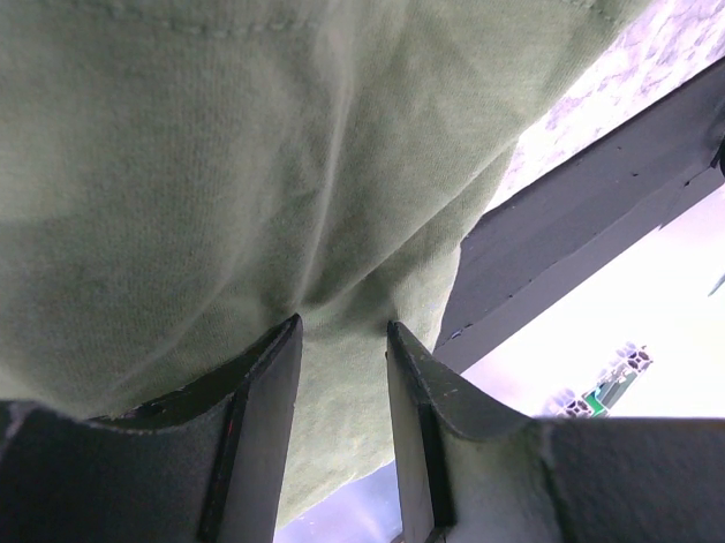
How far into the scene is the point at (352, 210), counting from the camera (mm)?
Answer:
127
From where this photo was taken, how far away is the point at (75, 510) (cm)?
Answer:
4.1
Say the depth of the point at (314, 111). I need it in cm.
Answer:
9.9
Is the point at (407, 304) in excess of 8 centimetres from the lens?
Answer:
yes
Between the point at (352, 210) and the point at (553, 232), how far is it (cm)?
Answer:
13.1
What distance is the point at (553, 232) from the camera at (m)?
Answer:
0.217
